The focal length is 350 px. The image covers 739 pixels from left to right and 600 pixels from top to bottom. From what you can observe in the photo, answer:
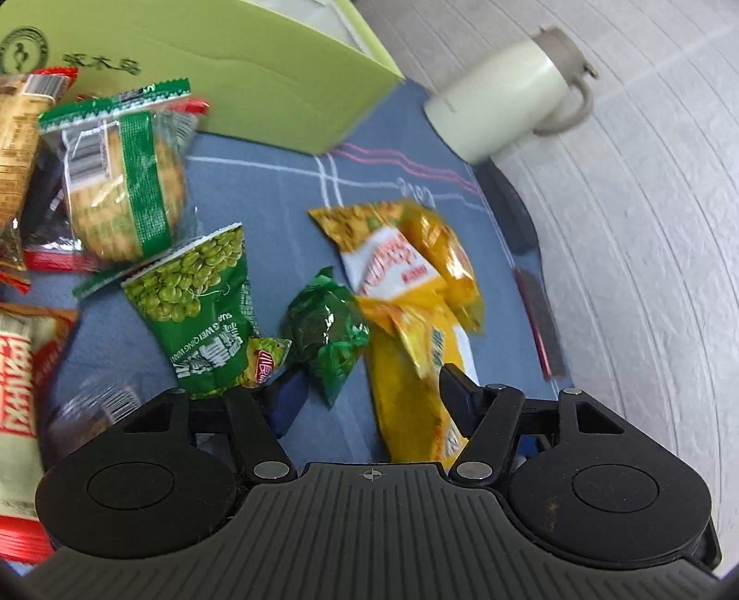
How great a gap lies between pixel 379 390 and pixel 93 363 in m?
0.145

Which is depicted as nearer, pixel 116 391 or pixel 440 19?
pixel 116 391

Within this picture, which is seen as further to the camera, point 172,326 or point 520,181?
point 520,181

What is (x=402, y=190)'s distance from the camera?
0.317 metres

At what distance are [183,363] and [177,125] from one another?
0.368ft

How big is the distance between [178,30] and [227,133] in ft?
0.278

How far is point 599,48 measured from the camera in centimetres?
38.9

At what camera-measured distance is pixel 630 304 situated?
407mm

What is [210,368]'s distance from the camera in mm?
115

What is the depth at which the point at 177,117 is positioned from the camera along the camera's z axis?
0.134 metres

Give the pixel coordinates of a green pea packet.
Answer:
[198,304]

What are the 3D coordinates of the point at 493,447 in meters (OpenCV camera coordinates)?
(0.026, 0.035, 0.069)

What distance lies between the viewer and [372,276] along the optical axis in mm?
207

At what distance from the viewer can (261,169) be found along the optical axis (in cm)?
20.5

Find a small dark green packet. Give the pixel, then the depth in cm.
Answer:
[328,330], 15.4 cm

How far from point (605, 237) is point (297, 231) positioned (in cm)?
45.5

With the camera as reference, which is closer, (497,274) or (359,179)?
(359,179)

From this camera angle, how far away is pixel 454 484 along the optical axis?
0.060 m

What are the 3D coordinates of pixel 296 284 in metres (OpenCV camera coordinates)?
(-0.044, -0.004, 0.190)
